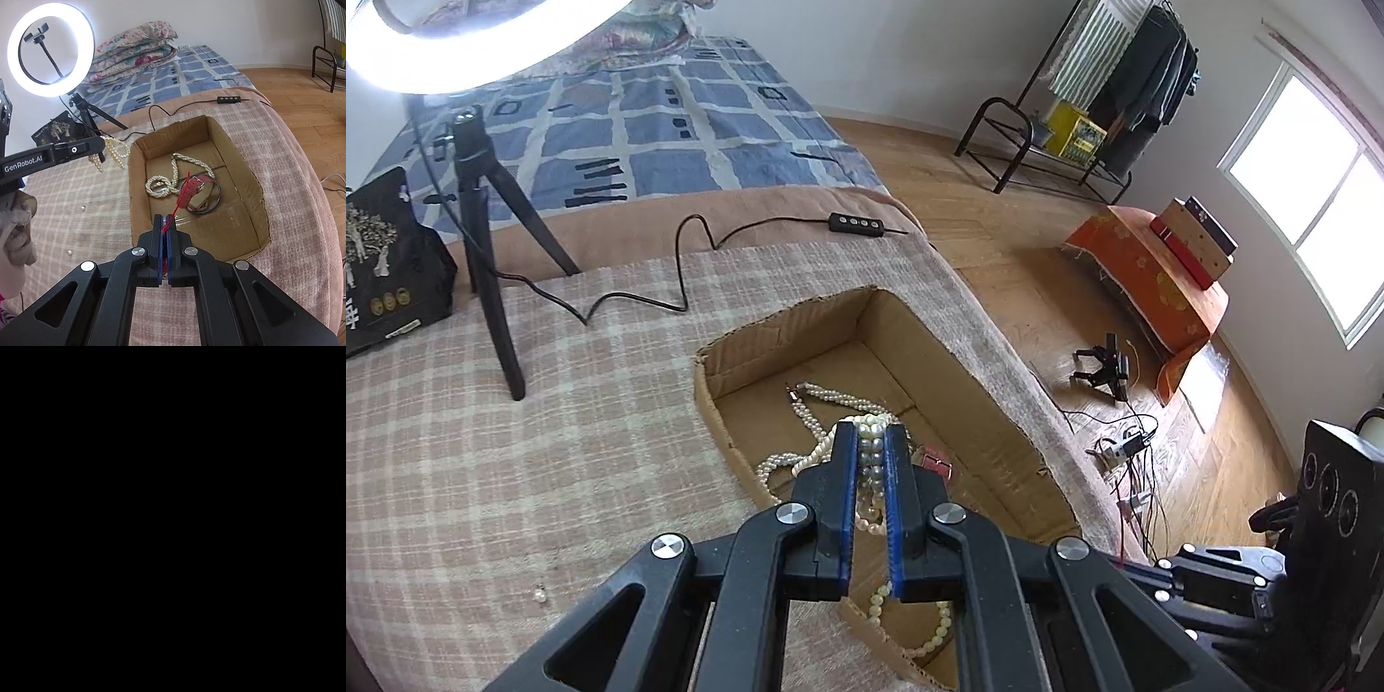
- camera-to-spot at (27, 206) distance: 11.4 cm
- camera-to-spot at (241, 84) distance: 49.0 cm
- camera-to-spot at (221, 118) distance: 38.0 cm
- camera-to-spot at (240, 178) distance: 23.8 cm
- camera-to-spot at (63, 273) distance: 24.3 cm
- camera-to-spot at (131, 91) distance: 73.4 cm
